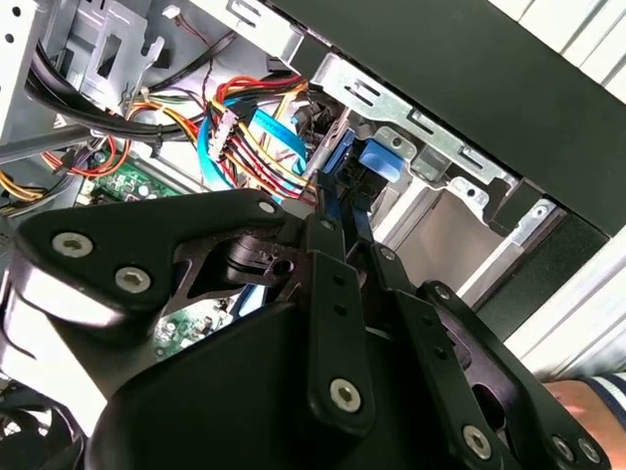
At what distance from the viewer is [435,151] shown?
15.6 cm

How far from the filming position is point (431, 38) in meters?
0.122

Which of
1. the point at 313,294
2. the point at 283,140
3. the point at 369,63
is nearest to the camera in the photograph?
the point at 313,294

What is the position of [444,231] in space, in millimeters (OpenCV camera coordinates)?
(85, -2, 255)

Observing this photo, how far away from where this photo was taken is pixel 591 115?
126 mm

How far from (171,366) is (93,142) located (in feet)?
0.927

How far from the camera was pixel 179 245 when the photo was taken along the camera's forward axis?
84 mm

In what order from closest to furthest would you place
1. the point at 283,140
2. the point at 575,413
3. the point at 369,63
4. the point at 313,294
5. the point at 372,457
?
the point at 372,457 < the point at 313,294 < the point at 369,63 < the point at 283,140 < the point at 575,413

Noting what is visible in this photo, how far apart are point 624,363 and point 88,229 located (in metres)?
0.456

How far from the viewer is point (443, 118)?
0.428 feet

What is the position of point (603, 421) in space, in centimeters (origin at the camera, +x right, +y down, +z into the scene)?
(24.5, 15.7, 32.9)

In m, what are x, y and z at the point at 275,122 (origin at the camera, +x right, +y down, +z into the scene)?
(-0.019, -0.057, 0.199)

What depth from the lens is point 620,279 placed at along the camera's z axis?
332 mm

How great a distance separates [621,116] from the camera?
0.410ft

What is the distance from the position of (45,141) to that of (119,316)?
235 mm

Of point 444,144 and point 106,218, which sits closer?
point 106,218

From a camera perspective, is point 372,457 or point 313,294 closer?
point 372,457

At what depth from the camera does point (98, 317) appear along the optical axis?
0.064 metres

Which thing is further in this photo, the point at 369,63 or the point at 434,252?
the point at 434,252

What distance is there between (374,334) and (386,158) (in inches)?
3.04

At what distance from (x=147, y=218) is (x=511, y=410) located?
9.4 cm

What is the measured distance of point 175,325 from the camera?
0.367m

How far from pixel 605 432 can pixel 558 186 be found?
0.310 metres
